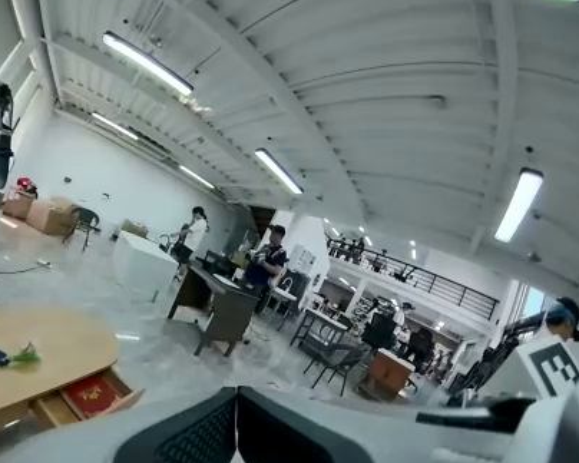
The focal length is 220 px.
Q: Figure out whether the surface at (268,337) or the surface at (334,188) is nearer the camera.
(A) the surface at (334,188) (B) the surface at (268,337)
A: B
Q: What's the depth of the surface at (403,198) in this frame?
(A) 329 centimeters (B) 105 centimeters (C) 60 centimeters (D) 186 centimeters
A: A
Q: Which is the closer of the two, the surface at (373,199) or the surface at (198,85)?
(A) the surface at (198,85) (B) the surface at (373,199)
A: A
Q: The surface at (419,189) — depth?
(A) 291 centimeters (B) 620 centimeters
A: A
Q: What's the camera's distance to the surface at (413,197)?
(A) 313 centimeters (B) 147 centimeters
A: A
